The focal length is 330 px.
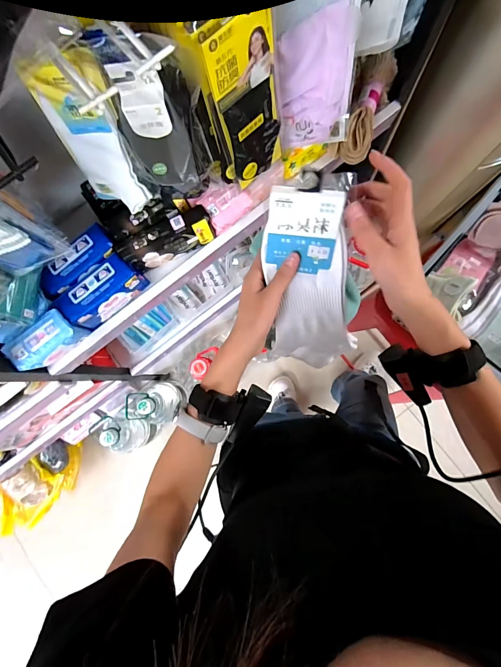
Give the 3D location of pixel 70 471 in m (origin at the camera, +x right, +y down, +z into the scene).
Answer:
(-0.674, 0.518, 1.238)

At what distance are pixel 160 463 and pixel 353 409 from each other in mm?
447

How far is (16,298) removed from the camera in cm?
53.5

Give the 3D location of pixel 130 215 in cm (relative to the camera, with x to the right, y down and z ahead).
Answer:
(-21.4, -21.0, 58.9)

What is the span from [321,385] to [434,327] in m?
1.059

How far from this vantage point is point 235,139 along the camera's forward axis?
0.473 metres

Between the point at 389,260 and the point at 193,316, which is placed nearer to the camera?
the point at 389,260

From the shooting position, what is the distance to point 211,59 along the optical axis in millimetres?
360

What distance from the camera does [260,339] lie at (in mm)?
357

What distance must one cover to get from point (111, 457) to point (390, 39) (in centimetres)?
165.1

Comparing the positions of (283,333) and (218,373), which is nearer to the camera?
(218,373)

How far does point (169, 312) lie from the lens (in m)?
0.966

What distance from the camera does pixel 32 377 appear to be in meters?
0.629

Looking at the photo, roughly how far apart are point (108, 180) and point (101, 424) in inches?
34.67

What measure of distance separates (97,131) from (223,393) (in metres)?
0.392

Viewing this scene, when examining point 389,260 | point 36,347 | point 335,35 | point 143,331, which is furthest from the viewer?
point 143,331

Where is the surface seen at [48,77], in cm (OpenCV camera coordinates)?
(-22.7, -28.7, 37.1)

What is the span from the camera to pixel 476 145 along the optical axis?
0.853 meters

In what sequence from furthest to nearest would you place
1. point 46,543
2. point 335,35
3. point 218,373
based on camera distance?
1. point 46,543
2. point 335,35
3. point 218,373

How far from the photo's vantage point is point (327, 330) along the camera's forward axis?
0.394m

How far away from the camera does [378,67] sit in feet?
2.080

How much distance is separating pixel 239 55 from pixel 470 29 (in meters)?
0.634

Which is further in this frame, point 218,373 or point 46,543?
point 46,543
